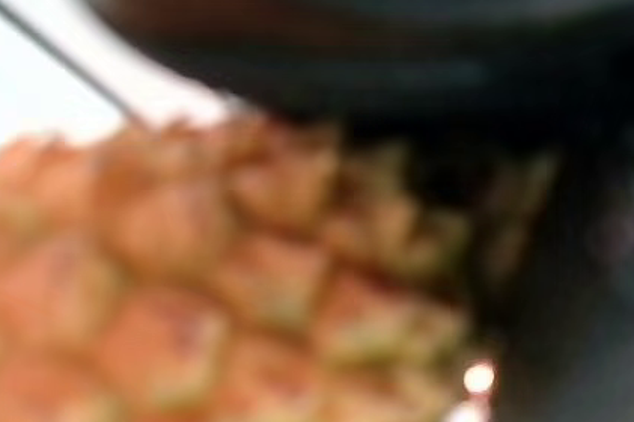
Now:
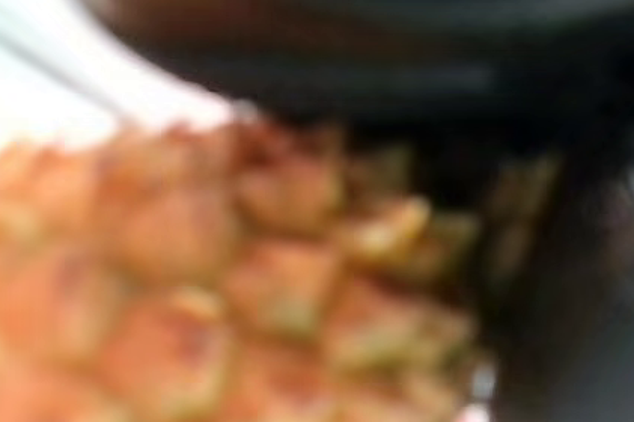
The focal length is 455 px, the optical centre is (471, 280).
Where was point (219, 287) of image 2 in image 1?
moved
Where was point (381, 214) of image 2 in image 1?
moved
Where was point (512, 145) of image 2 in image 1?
on the gripper
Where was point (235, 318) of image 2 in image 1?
moved
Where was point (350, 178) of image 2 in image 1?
moved
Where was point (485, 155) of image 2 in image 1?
on the gripper
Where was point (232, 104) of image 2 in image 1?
on the gripper
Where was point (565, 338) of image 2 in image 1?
on the gripper
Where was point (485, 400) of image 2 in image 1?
on the gripper
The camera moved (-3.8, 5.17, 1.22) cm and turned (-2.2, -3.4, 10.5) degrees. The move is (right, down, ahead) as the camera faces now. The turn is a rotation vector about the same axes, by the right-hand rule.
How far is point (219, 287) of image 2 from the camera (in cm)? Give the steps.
Match in image 1: it moved, so can't triangulate
Depth by eye ≈ 7.3 cm
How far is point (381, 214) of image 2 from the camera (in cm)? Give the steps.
Match in image 1: it moved, so can't triangulate
Depth by eye ≈ 7.3 cm
